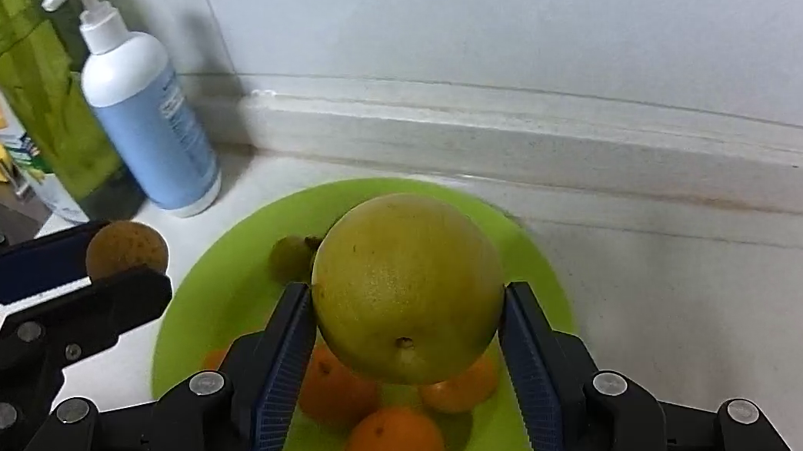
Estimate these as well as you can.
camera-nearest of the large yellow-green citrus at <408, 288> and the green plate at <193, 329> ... the large yellow-green citrus
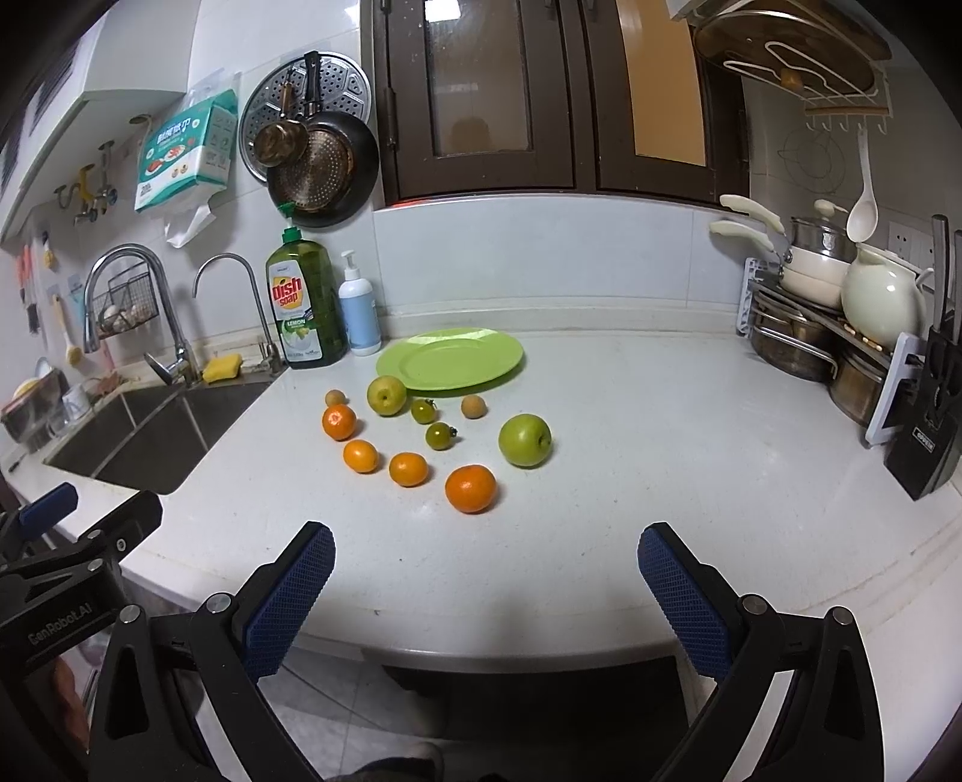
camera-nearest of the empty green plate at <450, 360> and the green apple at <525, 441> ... the green apple
